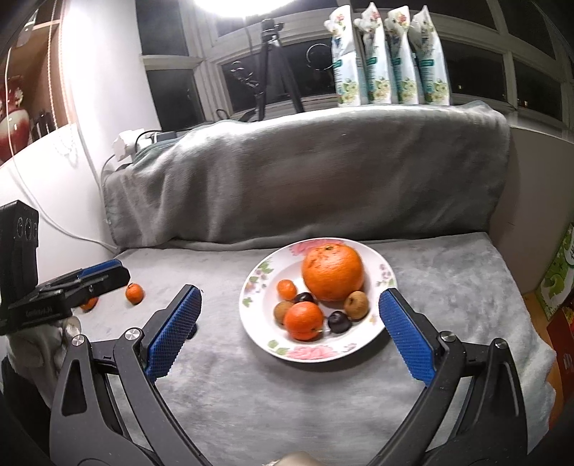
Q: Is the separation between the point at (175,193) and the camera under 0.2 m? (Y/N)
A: N
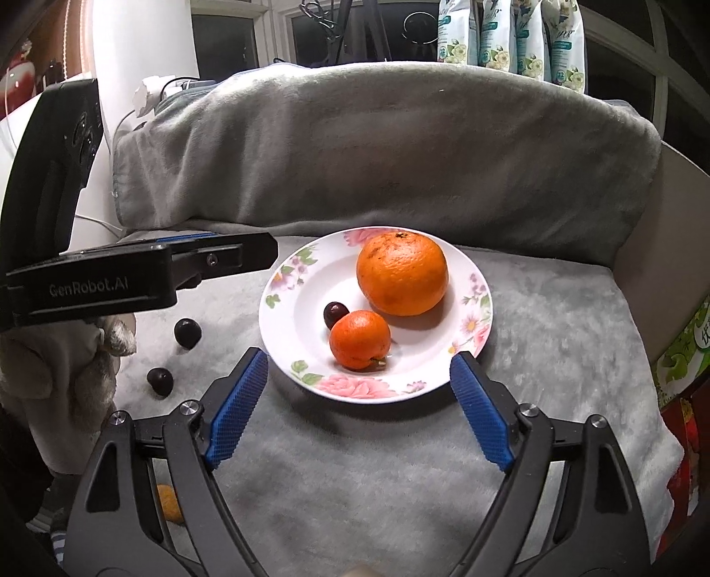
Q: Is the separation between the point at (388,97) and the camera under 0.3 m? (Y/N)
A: Y
